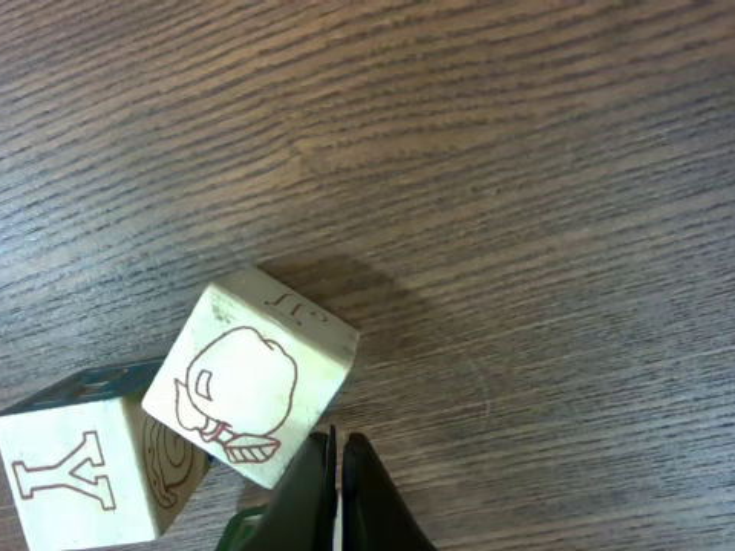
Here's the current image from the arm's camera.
As far as I can tell, the surface at (307, 248) is 116 millimeters from the camera.
Of the surface at (271, 417) and the surface at (228, 216), the lower depth value goes to the surface at (271, 417).
Measured in 3D, the distance from the surface at (307, 248) to the surface at (31, 446) is 69 millimeters.
